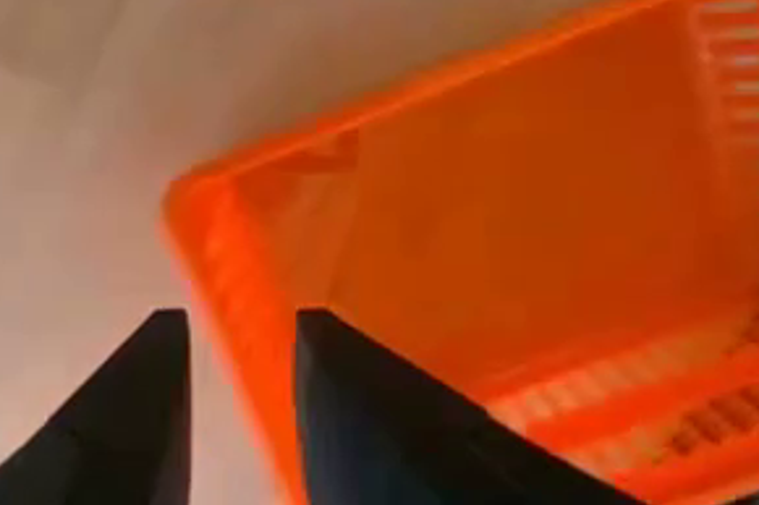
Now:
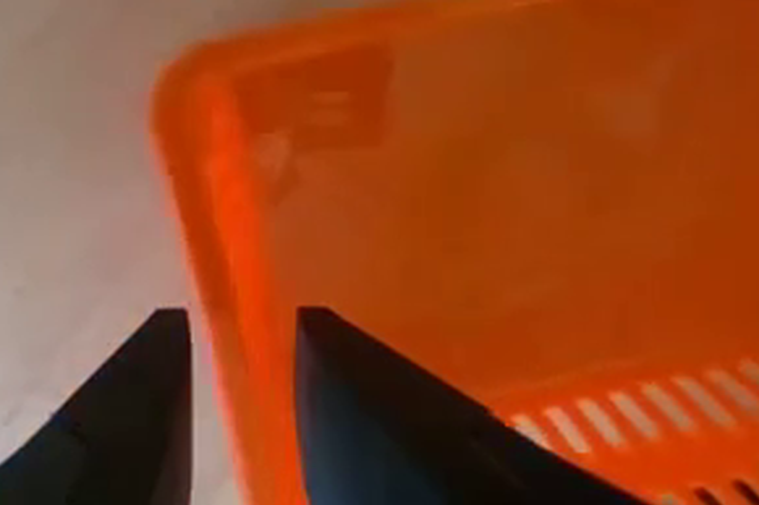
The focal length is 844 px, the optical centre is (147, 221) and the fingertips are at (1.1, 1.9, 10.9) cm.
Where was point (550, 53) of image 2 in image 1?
[461, 119]
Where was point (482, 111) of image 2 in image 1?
[418, 169]
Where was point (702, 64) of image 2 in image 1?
[581, 112]
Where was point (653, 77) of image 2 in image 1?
[544, 126]
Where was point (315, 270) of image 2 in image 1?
[310, 306]
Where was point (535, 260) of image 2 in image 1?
[485, 276]
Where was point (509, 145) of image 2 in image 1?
[443, 191]
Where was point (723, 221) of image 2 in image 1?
[631, 227]
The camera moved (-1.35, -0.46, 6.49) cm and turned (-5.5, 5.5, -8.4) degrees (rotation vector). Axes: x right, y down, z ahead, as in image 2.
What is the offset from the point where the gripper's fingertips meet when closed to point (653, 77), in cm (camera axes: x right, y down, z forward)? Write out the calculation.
In image 1: (544, 126)
Lens distortion: small
With the camera's turn undone = (544, 126) rotated by (5.5, -5.5, 8.4) degrees = (468, 101)
Shift in x = 468 - 653 = -185 px
Pixels from centre = 468 - 147 = 321 px
Depth = (focal length * move right - pixels from centre * move ahead) / shift = (844 * (-1.35) - 321 * 6.49) / (-185) = (-1139.4 - 2083.29) / (-185) = -3222.69 / (-185) = 17.4 cm
Right of the camera ≈ 10.6 cm
Down from the camera ≈ -3.0 cm
Offset = (right, down, depth) - fingertips = (10.6, -3.0, 17.4) - (1.1, 1.9, 10.9) = (9.5, -4.9, 6.5) cm
Between the fingers? no
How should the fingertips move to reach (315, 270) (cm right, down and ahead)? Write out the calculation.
In image 1: (310, 306)
Lens distortion: small
With the camera's turn undone = (310, 306) rotated by (5.5, -5.5, 8.4) degrees = (219, 241)
Shift in x = 219 - 315 = -96 px
Pixels from centre = 219 - 147 = 72 px
Depth = (focal length * move right - pixels from centre * move ahead) / shift = (844 * (-1.35) - 72 * 6.49) / (-96) = (-1139.4 - 467.28) / (-96) = -1606.68 / (-96) = 16.7 cm
Right of the camera = (x - centre x) * depth / focal length = (315 - 147) * 16.7 / 844 = 3.3 cm
Down from the camera = (y - centre y) * depth / focal length = (270 - 221) * 16.7 / 844 = 1.0 cm
Offset = (right, down, depth) - fingertips = (3.3, 1.0, 16.7) - (1.1, 1.9, 10.9) = (2.2, -0.9, 5.8) cm
Between the fingers? no
